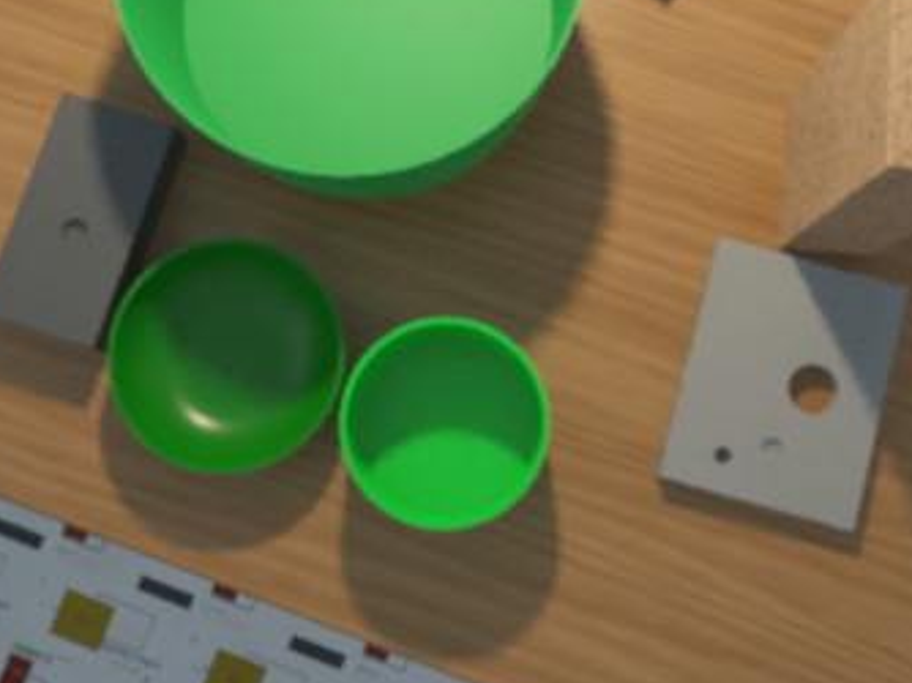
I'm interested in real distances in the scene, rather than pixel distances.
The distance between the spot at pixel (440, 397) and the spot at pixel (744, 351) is 6.5 inches.
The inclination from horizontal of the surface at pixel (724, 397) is 0°.
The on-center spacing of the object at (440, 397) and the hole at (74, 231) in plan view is 8.7 inches.
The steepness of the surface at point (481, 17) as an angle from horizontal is 0°.
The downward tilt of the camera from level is 84°.
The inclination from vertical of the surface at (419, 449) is 90°.
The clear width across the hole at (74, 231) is 0.6 inches.
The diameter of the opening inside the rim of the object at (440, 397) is 3.9 inches.
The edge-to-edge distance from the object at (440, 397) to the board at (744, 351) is 2.5 inches.
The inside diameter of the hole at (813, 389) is 1.1 inches.
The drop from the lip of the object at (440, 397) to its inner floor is 2.0 inches.
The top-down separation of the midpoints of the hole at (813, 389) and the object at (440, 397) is 7.7 inches.
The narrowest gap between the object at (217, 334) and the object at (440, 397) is 0.2 inches.
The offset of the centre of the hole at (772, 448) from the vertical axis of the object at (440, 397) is 6.8 inches.
